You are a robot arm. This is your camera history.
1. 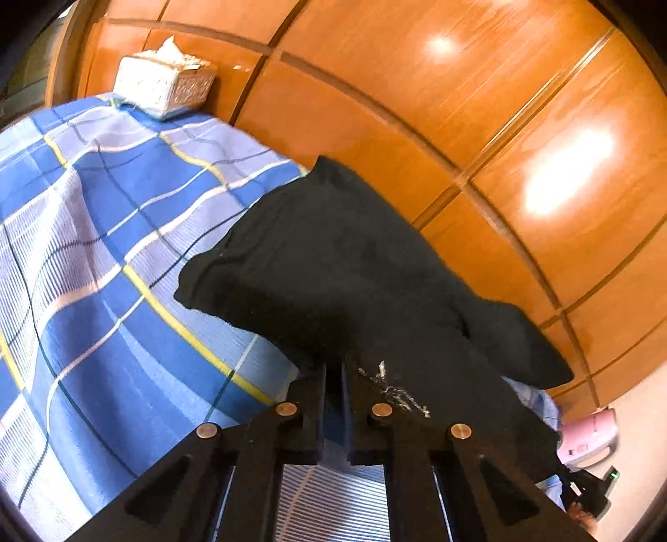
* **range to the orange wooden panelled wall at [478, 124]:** 10.1in
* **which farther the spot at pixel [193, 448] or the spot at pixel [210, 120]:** The spot at pixel [210, 120]
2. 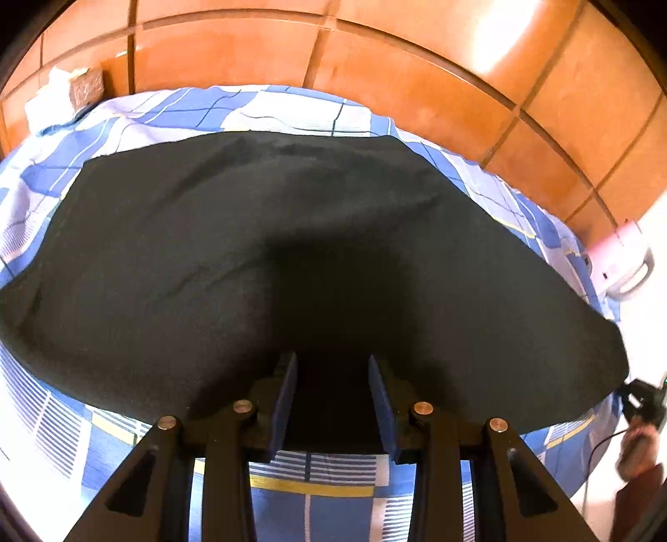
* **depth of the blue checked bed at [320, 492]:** 4.0in
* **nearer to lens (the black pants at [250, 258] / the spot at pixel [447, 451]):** The spot at pixel [447, 451]
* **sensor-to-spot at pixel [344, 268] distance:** 6.2in
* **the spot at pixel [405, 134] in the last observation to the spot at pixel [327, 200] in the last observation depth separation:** 7.0in
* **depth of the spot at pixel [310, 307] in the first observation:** 8.6in
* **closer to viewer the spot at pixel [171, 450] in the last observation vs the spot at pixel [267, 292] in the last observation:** The spot at pixel [171, 450] in the last observation
